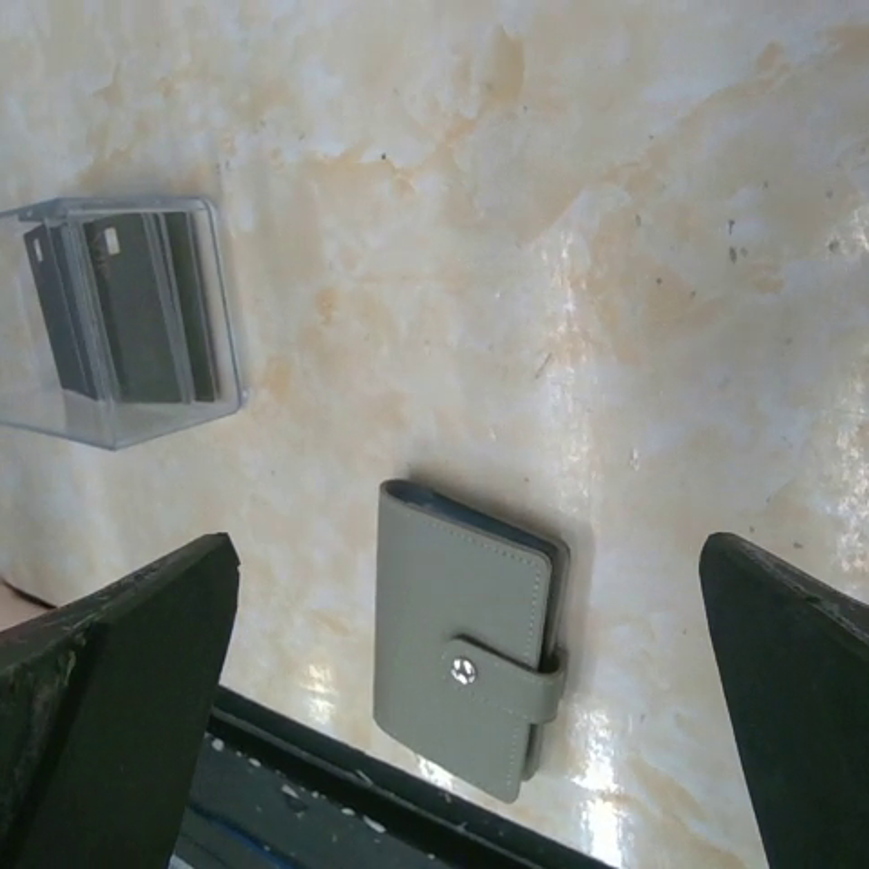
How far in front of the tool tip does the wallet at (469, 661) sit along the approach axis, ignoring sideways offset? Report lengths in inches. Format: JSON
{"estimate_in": 1.5}
